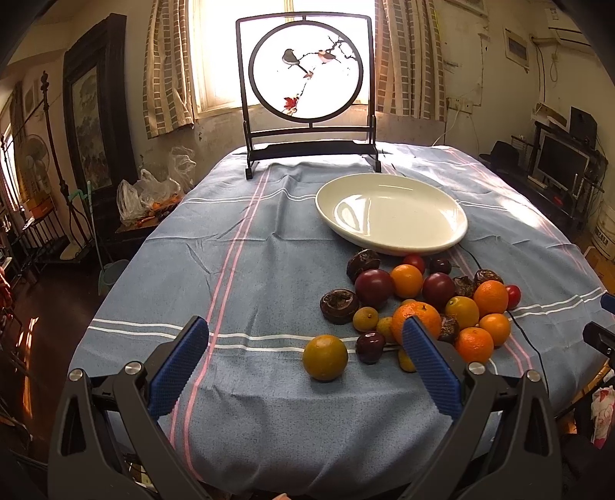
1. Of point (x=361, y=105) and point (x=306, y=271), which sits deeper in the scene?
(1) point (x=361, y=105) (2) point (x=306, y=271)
(1)
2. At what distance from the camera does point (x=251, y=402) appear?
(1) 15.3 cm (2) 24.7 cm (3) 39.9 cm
(1)
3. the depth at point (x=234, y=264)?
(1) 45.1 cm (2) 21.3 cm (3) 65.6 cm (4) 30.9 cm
(4)
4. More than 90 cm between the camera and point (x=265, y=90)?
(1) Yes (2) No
(2)
